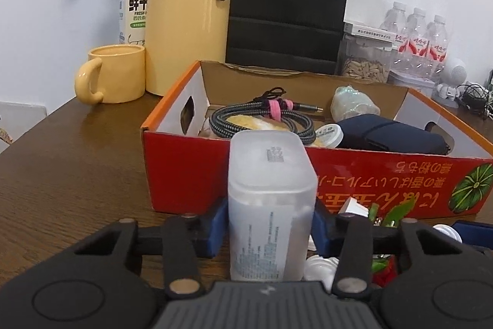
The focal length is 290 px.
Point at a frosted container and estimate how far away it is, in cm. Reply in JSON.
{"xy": [271, 206], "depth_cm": 11.4}
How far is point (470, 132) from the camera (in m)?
0.269
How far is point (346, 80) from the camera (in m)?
0.400
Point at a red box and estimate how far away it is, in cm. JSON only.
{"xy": [348, 183], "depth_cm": 20.0}
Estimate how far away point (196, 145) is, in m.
0.178
